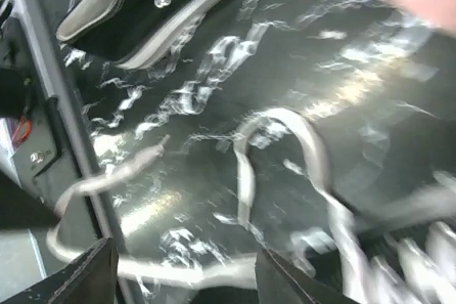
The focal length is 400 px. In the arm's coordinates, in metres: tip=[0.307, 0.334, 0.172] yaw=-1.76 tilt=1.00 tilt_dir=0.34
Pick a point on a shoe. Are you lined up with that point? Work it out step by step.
Shoe: pixel (127, 20)
Where the gripper would land if lowered straight down: (330, 221)
Error right in the image ≈ -0.144 m
Error up in the image ≈ 0.156 m
Image right, in the arm's axes = (cos(yaw), sin(yaw)) = (cos(-1.76), sin(-1.76)) = (-0.188, -0.982)
Image up, in the arm's axes = (-sin(yaw), cos(yaw)) = (0.982, -0.188)
Move = error right × image right + error up × image up = -0.144 × (-0.188, -0.982) + 0.156 × (0.982, -0.188) = (0.180, 0.112) m
New position = tip + move = (0.307, 0.334) + (0.180, 0.112) = (0.487, 0.446) m
Distance to move = √(0.180² + 0.112²) = 0.212 m
Lined up (within 0.02 m)? 0.212 ≥ 0.02, so no
